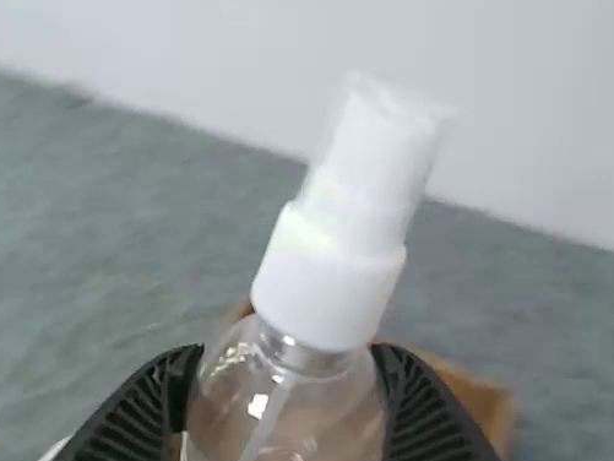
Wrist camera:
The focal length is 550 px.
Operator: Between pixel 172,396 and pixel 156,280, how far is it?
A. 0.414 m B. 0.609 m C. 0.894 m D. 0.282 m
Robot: D
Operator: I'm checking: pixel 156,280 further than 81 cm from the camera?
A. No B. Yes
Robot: A
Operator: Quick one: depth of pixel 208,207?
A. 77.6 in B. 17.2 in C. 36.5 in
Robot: B
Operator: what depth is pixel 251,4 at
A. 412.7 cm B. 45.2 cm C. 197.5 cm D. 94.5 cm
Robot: B
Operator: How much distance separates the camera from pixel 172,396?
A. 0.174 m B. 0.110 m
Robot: B
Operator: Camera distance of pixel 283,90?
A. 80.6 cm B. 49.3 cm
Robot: B
